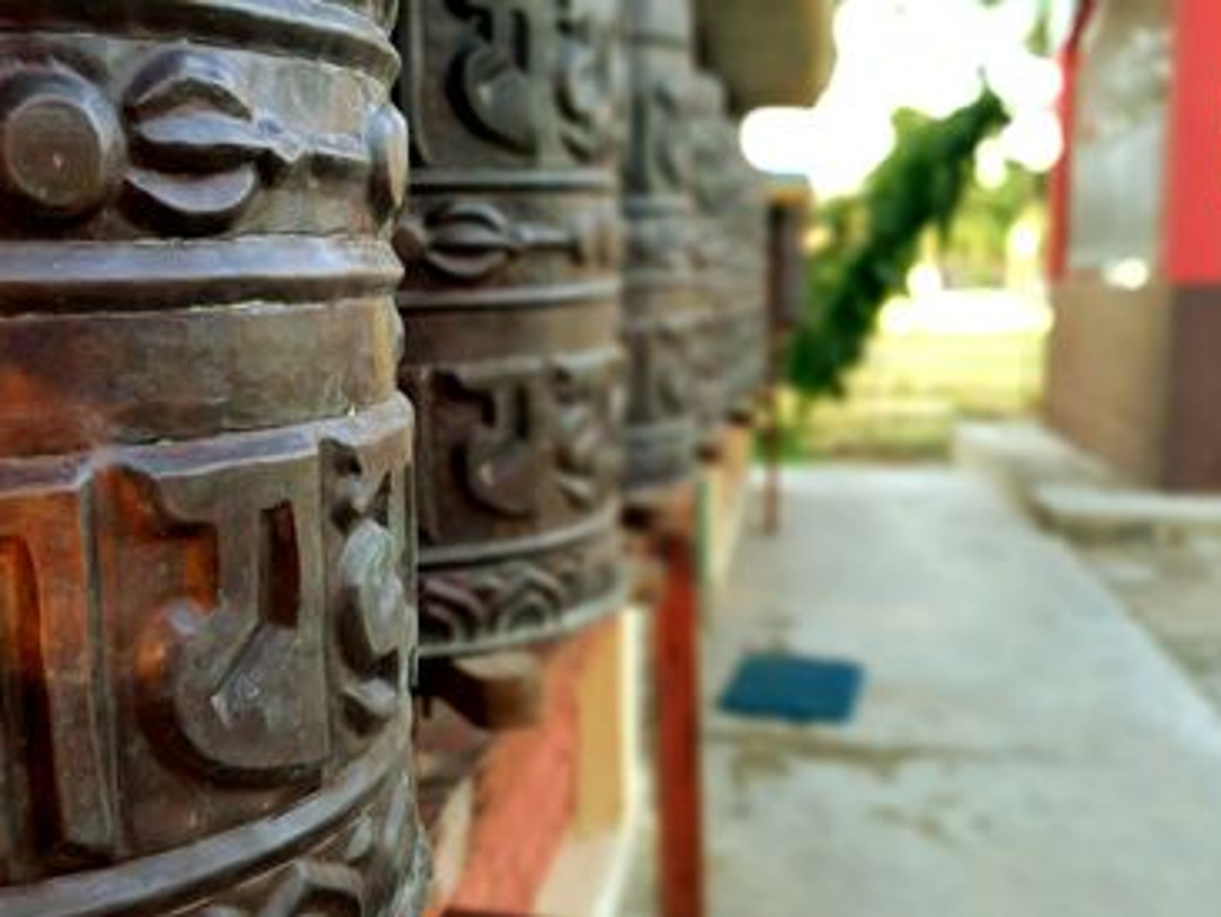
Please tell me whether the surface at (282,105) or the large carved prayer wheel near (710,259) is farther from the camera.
The large carved prayer wheel near (710,259)
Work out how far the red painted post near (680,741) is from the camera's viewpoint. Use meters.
3.4 meters
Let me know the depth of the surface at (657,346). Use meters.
3.0 meters
